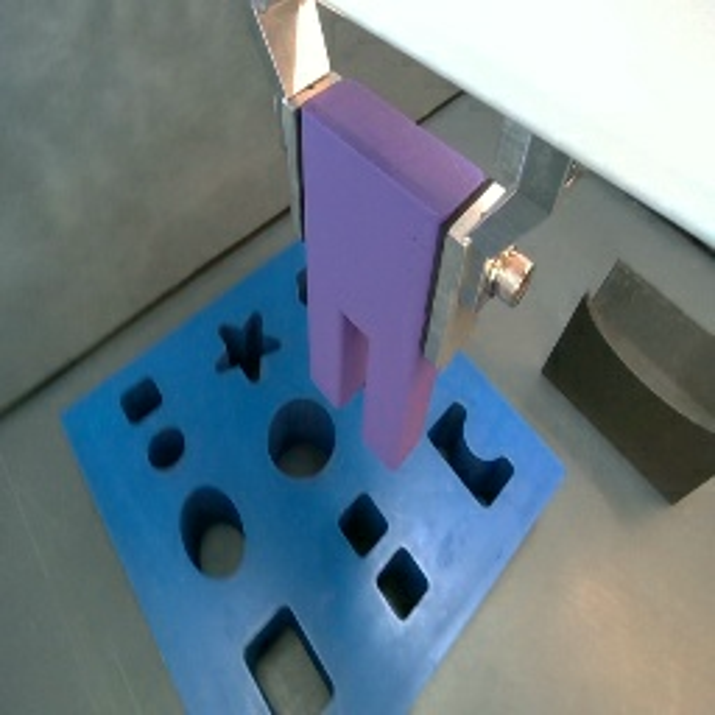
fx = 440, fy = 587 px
**I'd like the distance from the camera to the purple block at (372, 266).**
135 mm

**Would you say the surface at (314, 671) sits under 450 mm away from the camera? Write 1 for yes and 0 for no.**
1

**I need the actual distance from the blue board at (252, 587) to the purple block at (372, 266), not the on-screen one.**
160 mm

**Depth estimate for the blue board at (252, 587), please.**
232 mm

**The surface at (629, 674): more than 110 mm from the lens or not? Write 1 for yes and 0 for no.**
1

**Depth-wise, the surface at (76, 428) or the surface at (32, 82): which comes first?**
the surface at (76, 428)

**What's the depth to the surface at (107, 322)?**
348 mm

